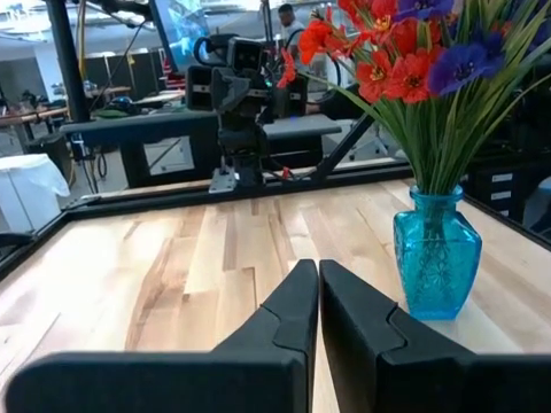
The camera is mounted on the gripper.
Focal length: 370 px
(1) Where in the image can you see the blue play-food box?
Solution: can't see any blue play-food box
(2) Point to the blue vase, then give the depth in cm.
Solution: column 436, row 252, 32.8 centimeters
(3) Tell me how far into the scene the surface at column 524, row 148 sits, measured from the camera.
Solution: 77.8 centimeters
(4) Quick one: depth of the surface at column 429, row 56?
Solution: 23.0 centimeters
